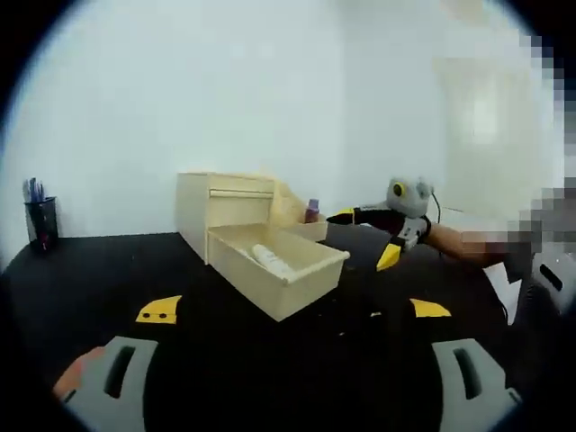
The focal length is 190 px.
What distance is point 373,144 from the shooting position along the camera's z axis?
781 millimetres

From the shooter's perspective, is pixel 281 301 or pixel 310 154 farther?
pixel 310 154

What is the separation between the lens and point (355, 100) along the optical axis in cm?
80.5

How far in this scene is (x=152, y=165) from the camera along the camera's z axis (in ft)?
1.120

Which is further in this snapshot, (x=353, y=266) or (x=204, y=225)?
(x=353, y=266)

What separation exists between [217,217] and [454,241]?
0.472 metres

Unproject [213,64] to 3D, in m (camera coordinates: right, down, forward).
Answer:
(-0.214, -0.416, 0.365)

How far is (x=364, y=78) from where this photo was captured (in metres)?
0.751

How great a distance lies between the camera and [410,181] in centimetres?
27.4

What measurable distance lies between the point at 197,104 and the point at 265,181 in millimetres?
292

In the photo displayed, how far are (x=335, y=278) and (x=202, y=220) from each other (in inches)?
8.72

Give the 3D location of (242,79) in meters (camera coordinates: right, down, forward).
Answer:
(-0.145, -0.402, 0.443)

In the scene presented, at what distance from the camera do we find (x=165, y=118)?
331 millimetres

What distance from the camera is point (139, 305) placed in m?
0.141

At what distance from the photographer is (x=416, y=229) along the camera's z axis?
10.23 inches

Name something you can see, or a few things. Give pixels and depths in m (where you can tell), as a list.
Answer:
- purple bottle [311, 211]: 0.509 m
- pale wooden cabinet [225, 202]: 0.290 m
- black bench [108, 279]
- pen pot [41, 220]

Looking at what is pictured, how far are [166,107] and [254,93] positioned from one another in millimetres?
271
